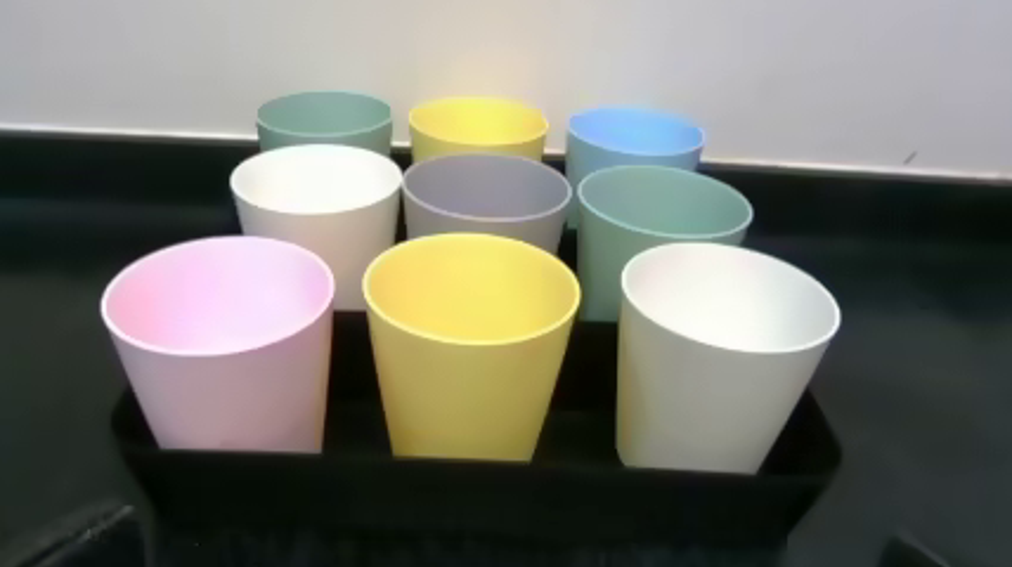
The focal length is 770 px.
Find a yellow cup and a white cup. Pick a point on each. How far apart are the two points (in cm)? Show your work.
Yellow cup: at (471, 294), depth ≈ 31.1 cm
White cup: at (729, 313), depth ≈ 32.3 cm
Offset in the image plane ≈ 10.9 cm
Depth offset = 32.3 - 31.1 = 1.2 cm
Distance = √(offset in the image plane² + depth offset²) = √(10.9² + 1.2²) = 11.0 cm
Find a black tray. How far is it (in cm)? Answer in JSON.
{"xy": [566, 499], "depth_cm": 28.3}
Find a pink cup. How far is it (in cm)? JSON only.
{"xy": [218, 303], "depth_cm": 29.8}
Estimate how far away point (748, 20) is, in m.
0.455
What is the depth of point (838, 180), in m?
0.509
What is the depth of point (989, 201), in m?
0.518
